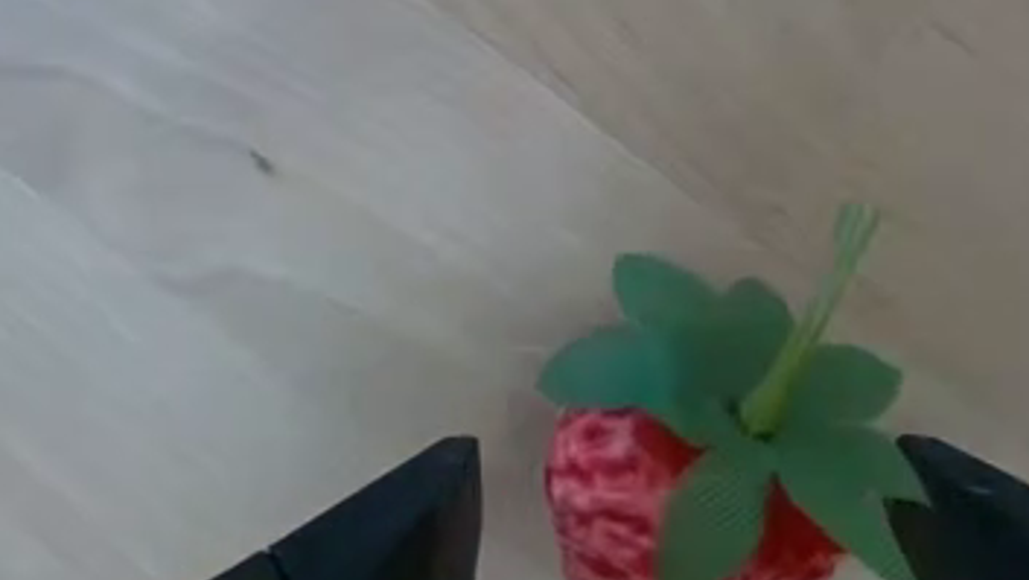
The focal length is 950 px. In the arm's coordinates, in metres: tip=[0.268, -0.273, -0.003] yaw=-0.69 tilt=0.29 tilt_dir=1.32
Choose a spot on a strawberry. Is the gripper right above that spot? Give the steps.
Strawberry: at (686, 499)
Going straight down, the gripper lands at: (696, 482)
Error right in the image ≈ -0.001 m
Error up in the image ≈ 0.002 m
Image right, in the arm's axes = (cos(yaw), sin(yaw)) = (cos(-0.69), sin(-0.69)) = (0.771, -0.637)
Image up, in the arm's axes = (-sin(yaw), cos(yaw)) = (0.637, 0.771)
Move = error right · image right + error up · image up = -0.001 · (0.771, -0.637) + 0.002 · (0.637, 0.771) = (0.001, 0.002) m
Goal = tip + move = (0.268, -0.273) + (0.001, 0.002) = (0.269, -0.271) m
Distance to move = √(0.001² + 0.002²) = 0.002 m
Lined up (within 0.02 m)? 0.002 < 0.02, so yes
